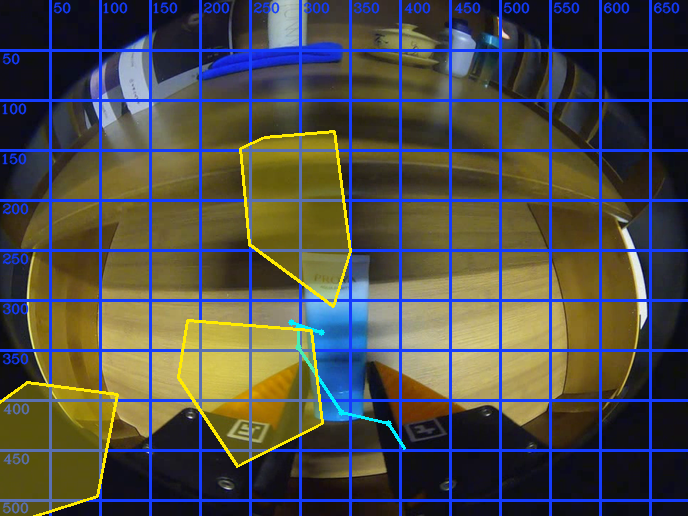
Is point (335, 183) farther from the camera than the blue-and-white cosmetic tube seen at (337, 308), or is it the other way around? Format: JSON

{"value": "point (335, 183)"}

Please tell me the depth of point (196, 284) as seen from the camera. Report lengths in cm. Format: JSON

{"value_cm": 15.0}

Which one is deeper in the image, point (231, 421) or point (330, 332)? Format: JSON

{"value": "point (330, 332)"}

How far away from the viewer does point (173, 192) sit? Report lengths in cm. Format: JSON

{"value_cm": 17.5}

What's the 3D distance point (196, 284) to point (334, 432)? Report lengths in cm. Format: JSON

{"value_cm": 15.9}

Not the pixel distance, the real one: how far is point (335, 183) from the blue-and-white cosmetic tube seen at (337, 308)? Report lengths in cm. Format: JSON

{"value_cm": 12.3}

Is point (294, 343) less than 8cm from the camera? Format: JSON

{"value": false}

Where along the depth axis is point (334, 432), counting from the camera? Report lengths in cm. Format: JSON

{"value_cm": 11.9}

